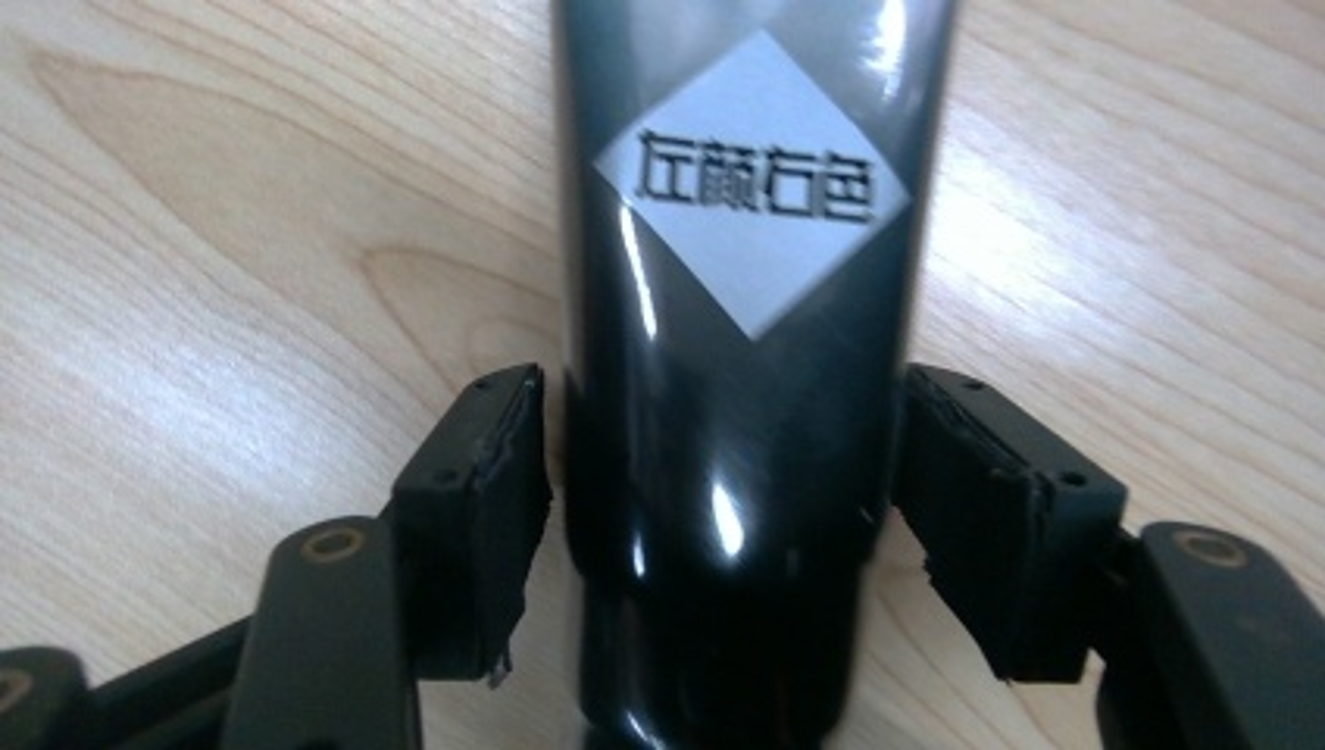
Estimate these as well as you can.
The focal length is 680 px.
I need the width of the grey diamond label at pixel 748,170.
2.2 cm
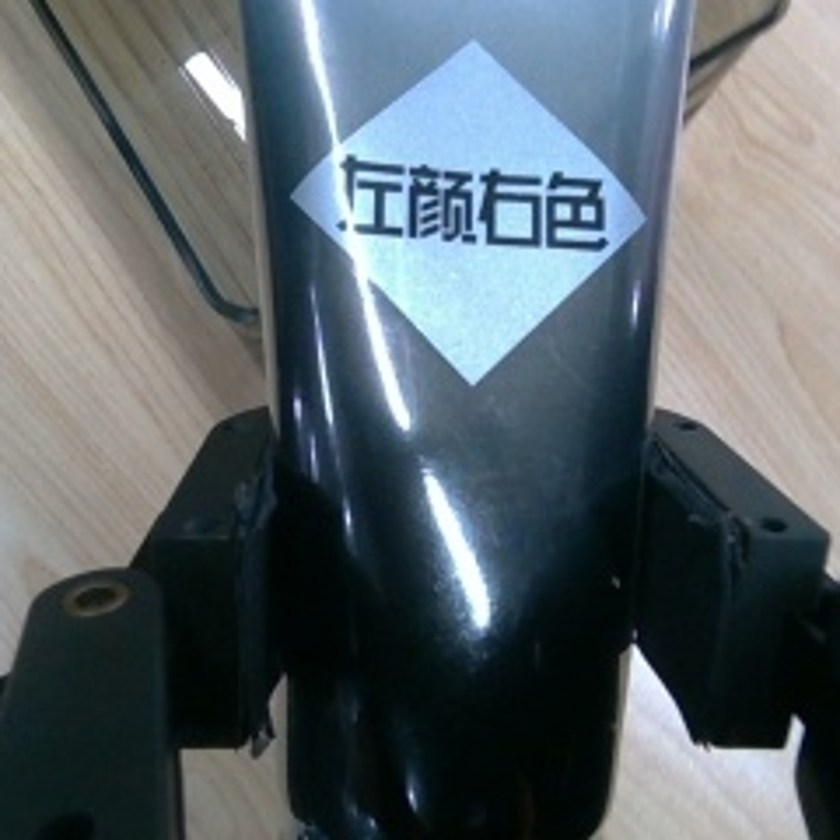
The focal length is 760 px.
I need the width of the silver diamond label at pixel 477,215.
2.5 cm
